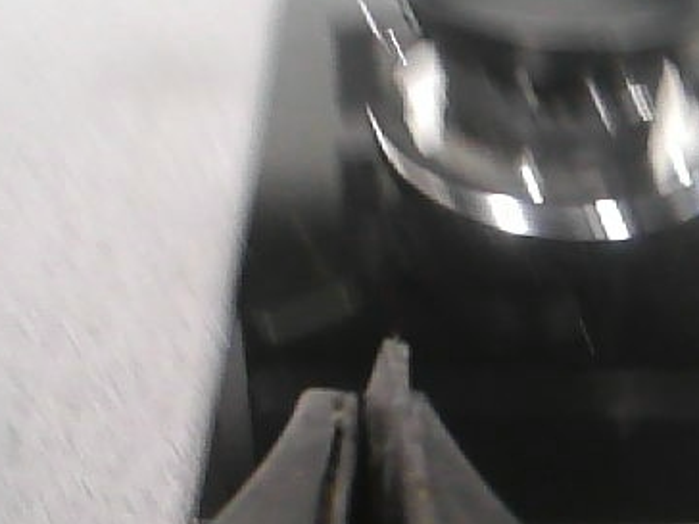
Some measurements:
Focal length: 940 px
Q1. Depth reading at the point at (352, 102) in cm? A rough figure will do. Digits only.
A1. 51

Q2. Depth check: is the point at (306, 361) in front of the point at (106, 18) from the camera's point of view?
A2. yes

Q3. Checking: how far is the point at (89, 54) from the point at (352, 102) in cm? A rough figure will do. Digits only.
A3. 16

